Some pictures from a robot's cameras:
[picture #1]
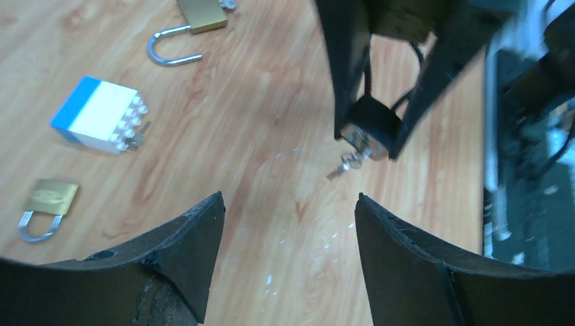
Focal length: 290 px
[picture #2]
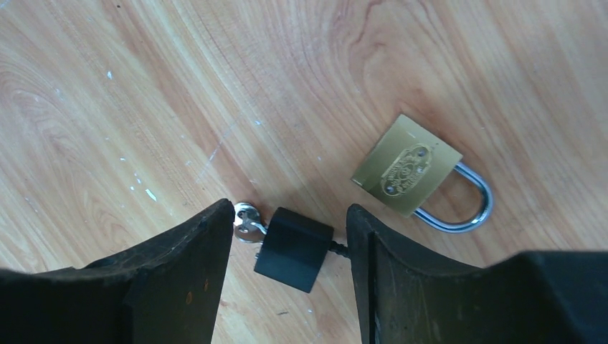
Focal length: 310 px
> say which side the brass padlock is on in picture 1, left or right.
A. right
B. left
B
